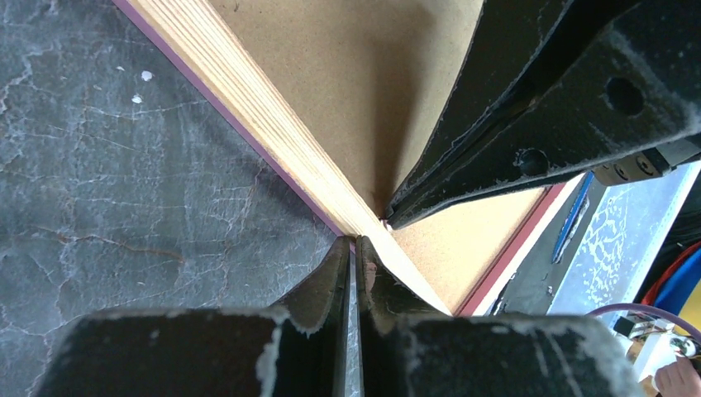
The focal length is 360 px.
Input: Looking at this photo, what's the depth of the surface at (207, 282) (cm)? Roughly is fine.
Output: Somewhere near 14 centimetres.
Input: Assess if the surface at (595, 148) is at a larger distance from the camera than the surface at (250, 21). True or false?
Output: false
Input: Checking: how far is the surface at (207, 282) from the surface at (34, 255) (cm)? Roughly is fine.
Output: Close to 5 centimetres.
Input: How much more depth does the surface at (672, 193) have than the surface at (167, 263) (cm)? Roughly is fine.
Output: About 45 centimetres.
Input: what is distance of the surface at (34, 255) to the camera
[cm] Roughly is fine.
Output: About 10 centimetres.
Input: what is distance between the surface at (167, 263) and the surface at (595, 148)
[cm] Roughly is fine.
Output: Roughly 13 centimetres in a straight line.
